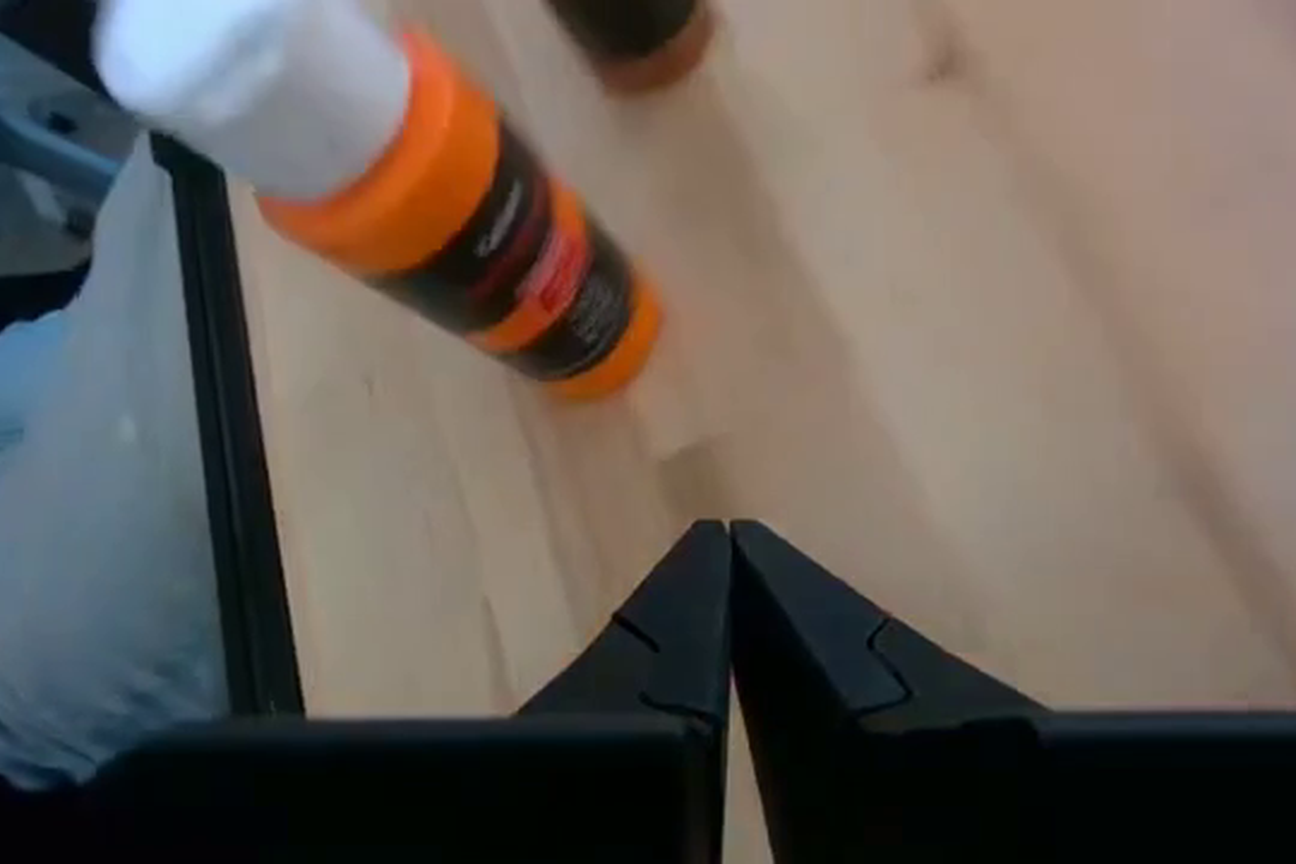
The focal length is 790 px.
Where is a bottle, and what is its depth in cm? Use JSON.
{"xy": [339, 111], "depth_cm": 9.3}
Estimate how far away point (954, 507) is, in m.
0.139
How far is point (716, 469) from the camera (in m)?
0.158
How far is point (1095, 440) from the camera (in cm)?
13.3
